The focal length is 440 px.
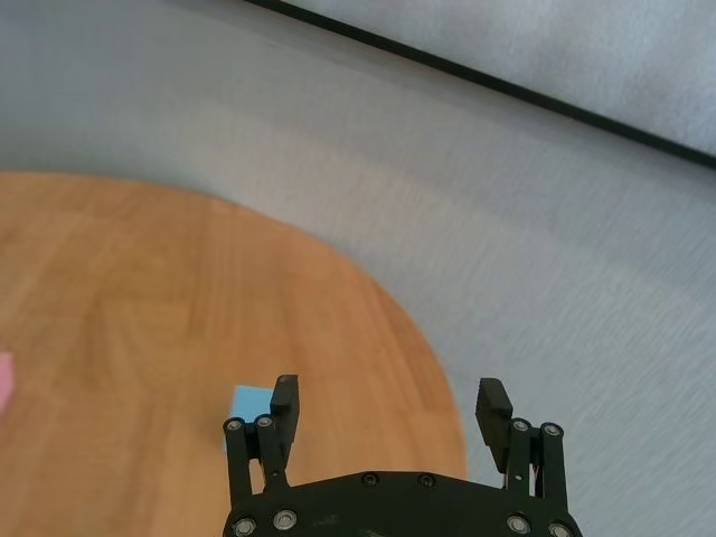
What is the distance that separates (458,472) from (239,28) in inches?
20.01

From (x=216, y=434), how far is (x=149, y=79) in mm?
476

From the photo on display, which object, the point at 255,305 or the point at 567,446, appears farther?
the point at 567,446

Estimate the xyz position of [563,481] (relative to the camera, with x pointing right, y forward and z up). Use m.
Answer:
(0.057, 0.121, -0.058)

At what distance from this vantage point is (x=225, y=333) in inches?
14.83

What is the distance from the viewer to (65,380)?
0.955 ft

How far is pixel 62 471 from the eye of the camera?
243mm

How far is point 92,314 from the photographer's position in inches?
13.72

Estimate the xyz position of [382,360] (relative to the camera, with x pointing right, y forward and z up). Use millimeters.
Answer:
(22, 406, -82)

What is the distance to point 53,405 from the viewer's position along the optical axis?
274 millimetres

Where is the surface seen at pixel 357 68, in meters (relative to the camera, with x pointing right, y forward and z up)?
(-0.001, 0.487, 0.224)

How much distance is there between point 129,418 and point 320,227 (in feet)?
1.14

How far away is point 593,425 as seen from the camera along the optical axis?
0.59m

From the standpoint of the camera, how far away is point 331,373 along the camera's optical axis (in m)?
0.37

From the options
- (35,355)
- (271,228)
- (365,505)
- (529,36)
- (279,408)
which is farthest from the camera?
(271,228)

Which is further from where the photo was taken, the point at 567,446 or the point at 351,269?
the point at 567,446

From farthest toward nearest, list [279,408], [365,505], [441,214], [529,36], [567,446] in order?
1. [567,446]
2. [441,214]
3. [529,36]
4. [279,408]
5. [365,505]

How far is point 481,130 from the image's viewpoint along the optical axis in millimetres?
478

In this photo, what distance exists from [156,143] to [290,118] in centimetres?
20.3

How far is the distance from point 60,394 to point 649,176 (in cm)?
55.0

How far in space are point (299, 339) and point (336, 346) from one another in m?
0.03

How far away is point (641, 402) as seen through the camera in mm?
555

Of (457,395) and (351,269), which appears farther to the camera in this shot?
(457,395)
